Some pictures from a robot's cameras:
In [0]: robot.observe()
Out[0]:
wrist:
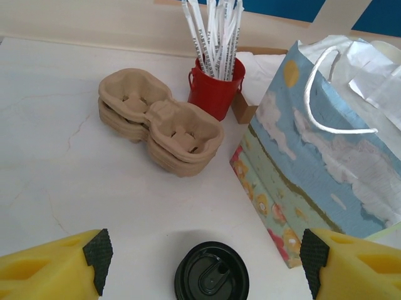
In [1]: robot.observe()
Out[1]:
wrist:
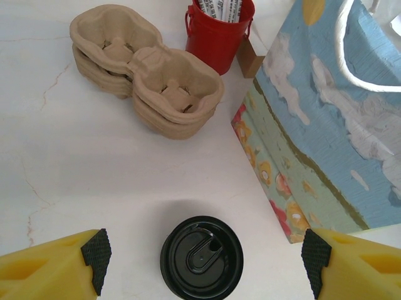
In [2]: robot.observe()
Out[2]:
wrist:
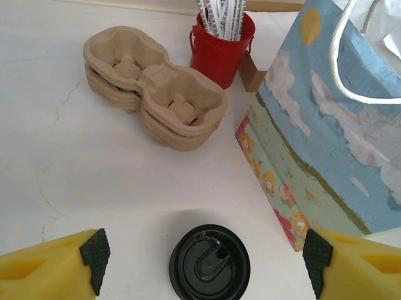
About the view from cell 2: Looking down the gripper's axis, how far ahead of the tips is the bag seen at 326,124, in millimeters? 153 mm.
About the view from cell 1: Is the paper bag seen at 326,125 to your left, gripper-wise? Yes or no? No.
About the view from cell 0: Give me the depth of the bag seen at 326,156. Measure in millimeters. 264 mm.
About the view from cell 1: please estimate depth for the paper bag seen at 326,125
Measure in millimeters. 224 mm.
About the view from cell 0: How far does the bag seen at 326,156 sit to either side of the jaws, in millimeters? 132 mm right.
